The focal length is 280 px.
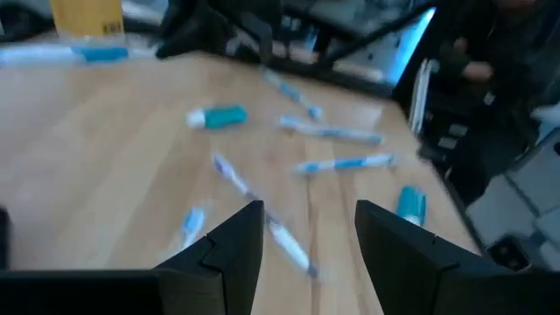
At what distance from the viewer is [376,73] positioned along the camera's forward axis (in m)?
0.744

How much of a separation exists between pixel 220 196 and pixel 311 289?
14.2 centimetres

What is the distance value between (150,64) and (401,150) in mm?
486

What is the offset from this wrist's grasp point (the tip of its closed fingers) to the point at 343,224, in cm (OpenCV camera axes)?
(6.4, 5.9, 23.5)

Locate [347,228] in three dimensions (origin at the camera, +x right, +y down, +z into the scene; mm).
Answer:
(79, 82, 340)

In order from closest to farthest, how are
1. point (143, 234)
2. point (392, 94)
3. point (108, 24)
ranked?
point (143, 234)
point (108, 24)
point (392, 94)

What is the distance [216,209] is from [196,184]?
1.73 inches

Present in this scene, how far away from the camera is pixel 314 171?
404 millimetres

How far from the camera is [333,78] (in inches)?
25.25

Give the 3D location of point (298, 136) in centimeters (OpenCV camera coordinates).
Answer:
(2.7, -4.0, 46.2)

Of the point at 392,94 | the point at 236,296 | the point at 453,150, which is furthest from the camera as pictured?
the point at 453,150

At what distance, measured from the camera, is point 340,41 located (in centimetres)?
89.5

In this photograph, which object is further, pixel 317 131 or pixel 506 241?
pixel 317 131

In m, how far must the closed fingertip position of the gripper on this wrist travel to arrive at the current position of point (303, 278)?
0.195

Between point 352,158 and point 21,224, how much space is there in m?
0.402

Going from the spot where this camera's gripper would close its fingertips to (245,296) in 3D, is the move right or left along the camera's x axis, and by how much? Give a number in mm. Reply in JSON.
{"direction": "left", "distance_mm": 20}

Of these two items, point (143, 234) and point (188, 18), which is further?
point (188, 18)

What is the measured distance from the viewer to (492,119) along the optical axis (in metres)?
0.682

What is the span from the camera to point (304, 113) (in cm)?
52.3

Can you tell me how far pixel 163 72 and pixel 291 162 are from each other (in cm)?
30.0

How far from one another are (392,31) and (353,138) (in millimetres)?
259

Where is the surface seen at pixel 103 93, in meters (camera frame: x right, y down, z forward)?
(-0.268, -0.101, 0.422)

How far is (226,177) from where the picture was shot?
35.5 centimetres

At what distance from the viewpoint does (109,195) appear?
0.296 m

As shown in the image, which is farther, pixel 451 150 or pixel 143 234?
pixel 451 150

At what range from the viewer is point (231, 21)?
1.039ft

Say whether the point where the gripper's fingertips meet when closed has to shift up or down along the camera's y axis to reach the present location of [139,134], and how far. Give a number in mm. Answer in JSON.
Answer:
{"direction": "up", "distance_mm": 54}
